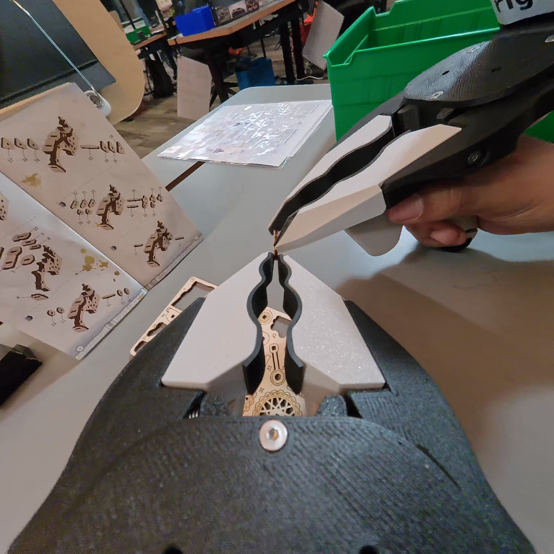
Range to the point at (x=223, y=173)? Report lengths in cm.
37.0 centimeters
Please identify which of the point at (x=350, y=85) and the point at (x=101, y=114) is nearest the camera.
the point at (x=101, y=114)
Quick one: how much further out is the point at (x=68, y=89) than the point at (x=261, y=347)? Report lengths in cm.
10.9 centimeters
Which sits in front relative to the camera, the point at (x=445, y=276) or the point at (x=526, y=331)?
the point at (x=526, y=331)
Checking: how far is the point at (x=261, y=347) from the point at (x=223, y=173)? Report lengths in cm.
35.7 centimeters
